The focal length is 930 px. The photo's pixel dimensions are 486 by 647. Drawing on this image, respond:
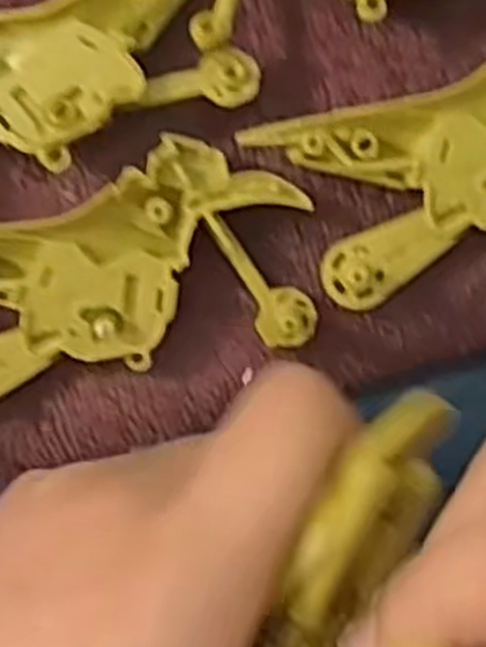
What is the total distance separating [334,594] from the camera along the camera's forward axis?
0.158 m

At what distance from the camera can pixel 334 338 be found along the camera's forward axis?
0.776 feet

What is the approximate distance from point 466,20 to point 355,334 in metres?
0.082

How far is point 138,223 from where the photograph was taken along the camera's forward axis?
22.7 cm

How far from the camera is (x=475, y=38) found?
0.221 m

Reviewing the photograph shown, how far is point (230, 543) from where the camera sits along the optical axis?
15.1 cm

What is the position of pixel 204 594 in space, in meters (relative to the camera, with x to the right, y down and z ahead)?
(-0.006, 0.040, 0.149)

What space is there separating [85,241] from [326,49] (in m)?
0.076

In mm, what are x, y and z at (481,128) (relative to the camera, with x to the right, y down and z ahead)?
(56, -46, 218)

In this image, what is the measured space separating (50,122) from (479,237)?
0.106 metres

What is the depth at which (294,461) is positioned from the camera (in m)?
0.157

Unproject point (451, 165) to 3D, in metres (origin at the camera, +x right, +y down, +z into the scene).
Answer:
(0.049, -0.038, 0.219)

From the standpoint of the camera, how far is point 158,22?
0.720 feet

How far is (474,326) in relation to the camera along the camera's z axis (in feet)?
0.791

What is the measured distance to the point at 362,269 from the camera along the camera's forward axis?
8.96 inches
